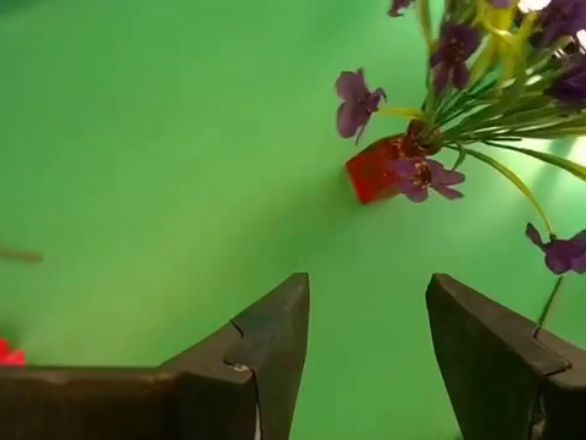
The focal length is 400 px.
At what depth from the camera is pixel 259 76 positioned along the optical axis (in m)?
0.45

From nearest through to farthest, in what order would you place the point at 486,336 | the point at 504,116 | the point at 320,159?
the point at 486,336, the point at 504,116, the point at 320,159

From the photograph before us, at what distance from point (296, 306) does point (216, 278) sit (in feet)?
1.00

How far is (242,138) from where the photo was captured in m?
0.42

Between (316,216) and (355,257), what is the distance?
6.0 cm

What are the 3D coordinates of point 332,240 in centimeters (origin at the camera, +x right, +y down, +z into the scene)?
(4.3, 2.1, 42.0)

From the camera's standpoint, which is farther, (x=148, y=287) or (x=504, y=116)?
(x=148, y=287)

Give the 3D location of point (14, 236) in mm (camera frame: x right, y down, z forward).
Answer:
(-232, 14, 344)

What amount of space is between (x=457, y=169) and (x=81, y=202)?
420 millimetres

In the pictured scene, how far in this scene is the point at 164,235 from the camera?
1.232 feet

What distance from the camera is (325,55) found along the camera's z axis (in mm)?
476

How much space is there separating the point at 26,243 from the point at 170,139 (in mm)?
153

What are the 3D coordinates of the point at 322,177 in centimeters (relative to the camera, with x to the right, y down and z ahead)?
(3.4, -4.6, 43.5)

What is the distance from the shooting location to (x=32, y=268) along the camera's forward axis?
0.34 meters

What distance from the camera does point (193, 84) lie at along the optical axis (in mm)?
421

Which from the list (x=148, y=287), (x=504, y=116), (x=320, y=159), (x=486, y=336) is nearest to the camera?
(x=486, y=336)

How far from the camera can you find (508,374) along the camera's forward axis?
0.06 meters

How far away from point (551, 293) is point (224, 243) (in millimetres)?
417

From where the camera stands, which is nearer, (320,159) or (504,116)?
(504,116)

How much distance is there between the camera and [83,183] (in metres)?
0.37

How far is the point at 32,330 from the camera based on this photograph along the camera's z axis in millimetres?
331

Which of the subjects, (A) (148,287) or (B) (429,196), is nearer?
(A) (148,287)

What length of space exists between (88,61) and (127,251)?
191 mm
